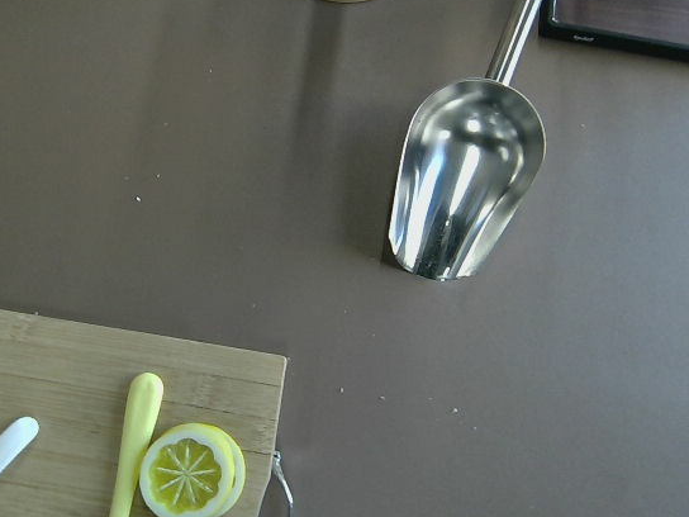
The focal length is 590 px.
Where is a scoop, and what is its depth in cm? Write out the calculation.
Position in the image: (474, 151)
Edges: (428, 97), (544, 155)
Apparent span = √((544 − 428)² + (155 − 97)²) = 130 px
Actual span ≈ 9.2 cm
Depth = focal length × actual span / apparent span = 590 × 9.2 / 130 = 41.8 cm
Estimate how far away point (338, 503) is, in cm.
39.4
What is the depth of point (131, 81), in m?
0.462
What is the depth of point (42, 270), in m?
0.426
